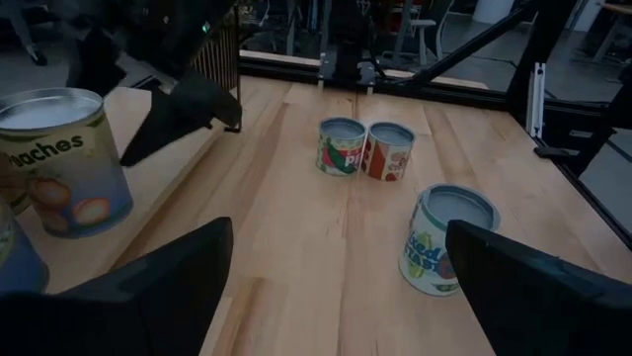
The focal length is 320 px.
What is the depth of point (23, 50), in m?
2.99
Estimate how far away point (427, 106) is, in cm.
68.0
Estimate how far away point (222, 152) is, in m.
0.46
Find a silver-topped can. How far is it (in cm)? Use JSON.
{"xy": [343, 132], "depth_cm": 43.2}
